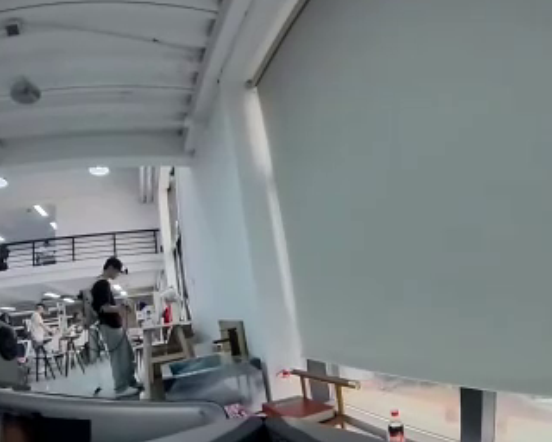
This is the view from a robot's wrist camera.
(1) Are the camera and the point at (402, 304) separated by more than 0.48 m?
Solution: Yes
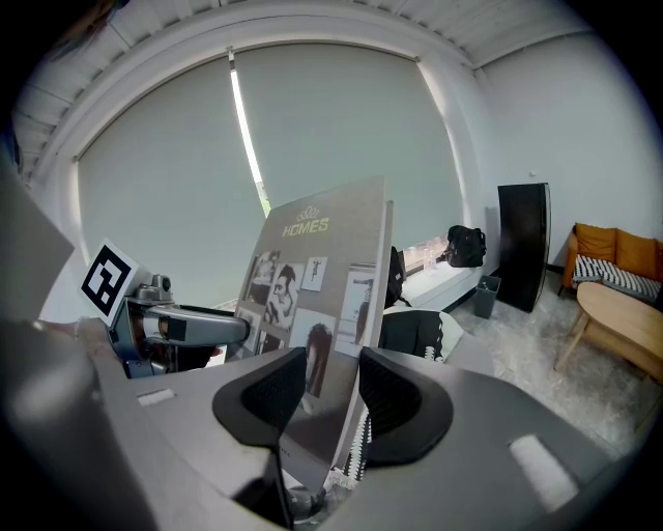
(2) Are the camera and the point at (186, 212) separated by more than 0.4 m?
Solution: Yes
